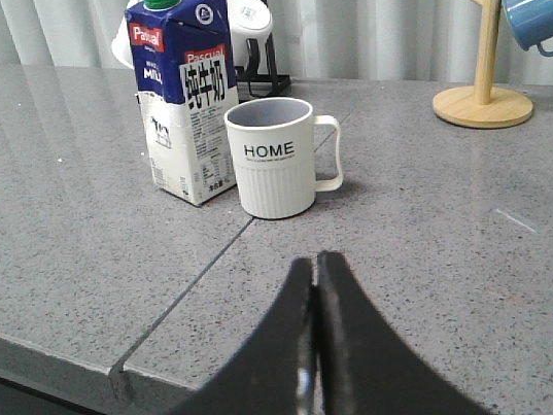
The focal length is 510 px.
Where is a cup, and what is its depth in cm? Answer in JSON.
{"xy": [270, 129], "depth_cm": 43.6}
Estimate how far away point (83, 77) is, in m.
1.00
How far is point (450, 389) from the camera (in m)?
0.07
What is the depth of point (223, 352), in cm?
33.9
